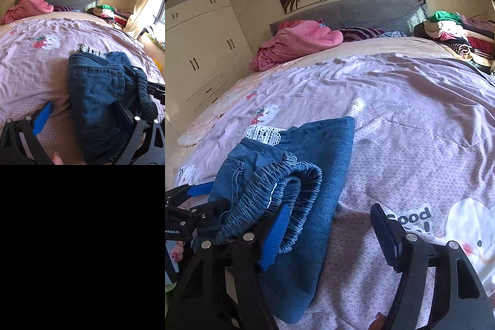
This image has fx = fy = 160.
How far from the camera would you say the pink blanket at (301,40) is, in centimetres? 92.6
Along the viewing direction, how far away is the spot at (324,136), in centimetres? 18.1
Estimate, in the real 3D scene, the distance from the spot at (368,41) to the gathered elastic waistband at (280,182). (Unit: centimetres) 143.5
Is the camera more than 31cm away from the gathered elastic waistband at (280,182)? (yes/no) No.
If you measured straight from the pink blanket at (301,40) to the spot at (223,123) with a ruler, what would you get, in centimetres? 99.6
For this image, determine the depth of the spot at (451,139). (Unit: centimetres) 15.5
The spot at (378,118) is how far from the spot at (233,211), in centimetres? 22.5
